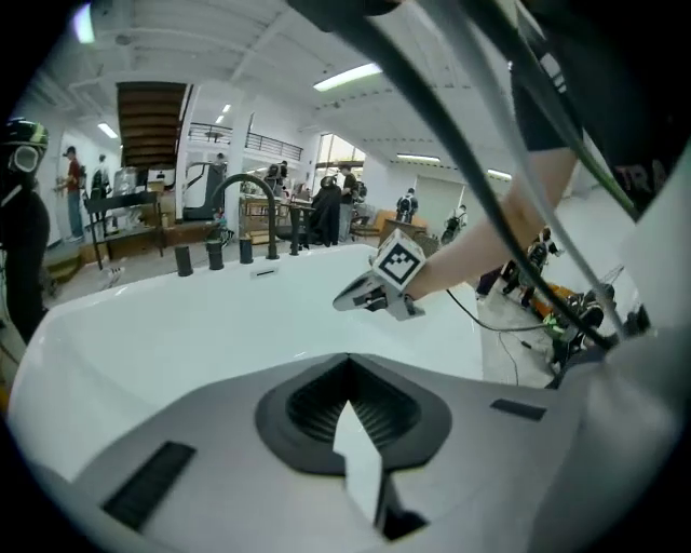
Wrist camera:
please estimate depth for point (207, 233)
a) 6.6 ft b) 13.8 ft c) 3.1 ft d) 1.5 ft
a)
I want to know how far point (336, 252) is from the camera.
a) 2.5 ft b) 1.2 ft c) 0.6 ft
a)
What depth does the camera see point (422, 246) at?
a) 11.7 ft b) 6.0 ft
b)
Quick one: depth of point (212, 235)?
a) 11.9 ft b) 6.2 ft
b)
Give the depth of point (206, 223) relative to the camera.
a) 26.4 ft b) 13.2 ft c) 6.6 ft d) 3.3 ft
c)
